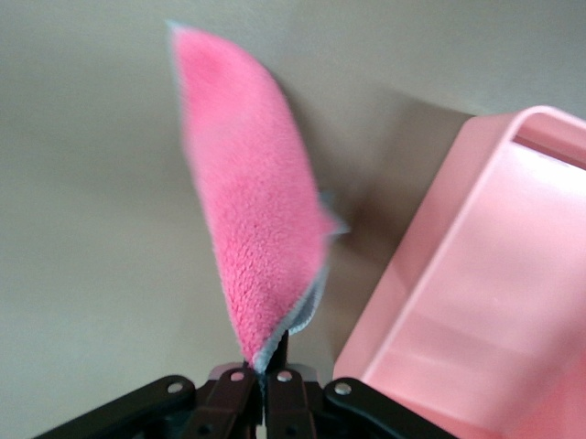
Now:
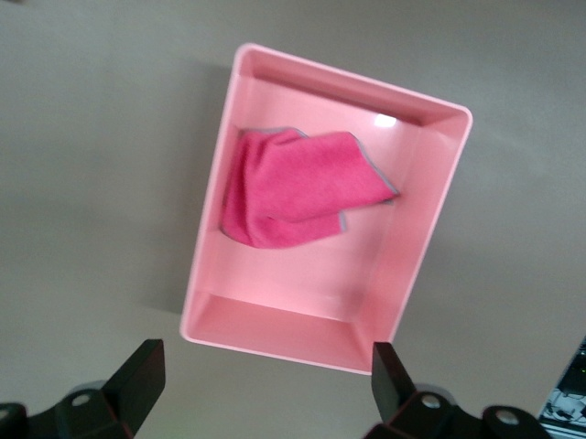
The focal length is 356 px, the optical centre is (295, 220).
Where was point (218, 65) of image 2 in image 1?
[421, 101]
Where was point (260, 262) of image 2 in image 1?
[408, 349]
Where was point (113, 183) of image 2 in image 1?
hidden
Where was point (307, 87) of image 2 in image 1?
[541, 146]
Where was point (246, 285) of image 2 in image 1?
[384, 372]
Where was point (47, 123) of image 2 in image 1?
[179, 148]
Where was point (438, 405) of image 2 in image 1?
on the gripper
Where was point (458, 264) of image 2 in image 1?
out of view
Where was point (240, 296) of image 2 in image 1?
[372, 382]
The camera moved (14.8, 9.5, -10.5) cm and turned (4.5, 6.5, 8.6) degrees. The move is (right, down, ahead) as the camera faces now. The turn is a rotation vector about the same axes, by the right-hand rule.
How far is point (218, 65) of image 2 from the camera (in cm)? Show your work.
Same point in image 1: (421, 101)
Lens distortion: small
Without the rotation = (421, 101) rotated by (-4.5, -6.5, -8.6) degrees = (359, 121)
Shift in x = 359 - 218 = 141 px
Pixels from centre = 359 - 295 = 64 px
Depth = (focal length * move right - pixels from centre * move ahead) / shift = (356 * 14.8 - 64 * (-10.5)) / 141 = (5268.8 - (-672)) / 141 = 5940.8 / 141 = 42.1 cm
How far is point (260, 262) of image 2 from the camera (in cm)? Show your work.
Same point in image 1: (408, 349)
Lens distortion: small
Without the rotation = (408, 349) rotated by (-4.5, -6.5, -8.6) degrees = (388, 361)
Shift in x = 388 - 260 = 128 px
Pixels from centre = 388 - 295 = 93 px
Depth = (focal length * move right - pixels from centre * move ahead) / shift = (356 * 14.8 - 93 * (-10.5)) / 128 = (5268.8 - (-976.5)) / 128 = 6245.3 / 128 = 48.8 cm
